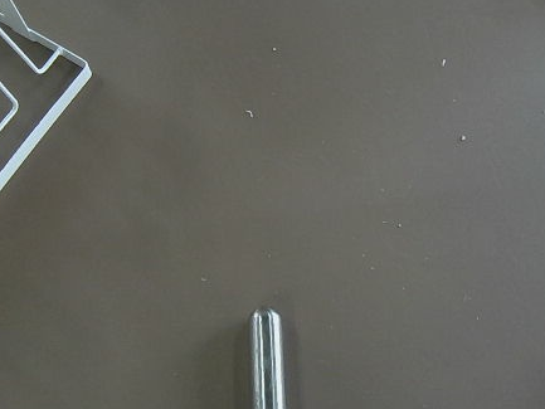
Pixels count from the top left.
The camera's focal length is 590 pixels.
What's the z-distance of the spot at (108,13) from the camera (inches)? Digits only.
19.3
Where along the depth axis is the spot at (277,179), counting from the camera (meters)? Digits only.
0.458
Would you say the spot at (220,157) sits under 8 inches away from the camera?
no
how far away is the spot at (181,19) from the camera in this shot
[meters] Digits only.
0.493
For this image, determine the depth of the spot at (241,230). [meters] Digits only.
0.444
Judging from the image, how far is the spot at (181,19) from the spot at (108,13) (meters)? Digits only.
0.059
